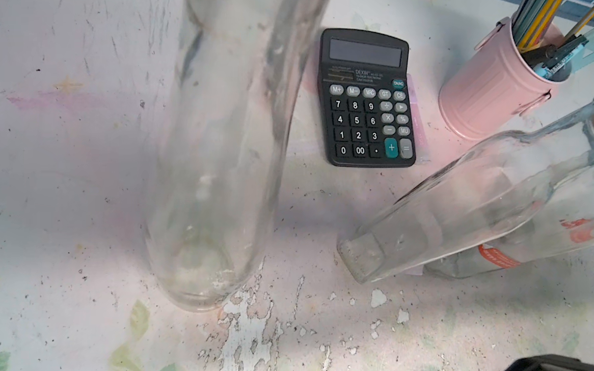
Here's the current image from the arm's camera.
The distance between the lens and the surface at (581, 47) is three hundred ninety-five millimetres.
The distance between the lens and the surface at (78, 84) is three hundred fifty-two millimetres.
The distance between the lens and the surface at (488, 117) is four hundred fifty millimetres.
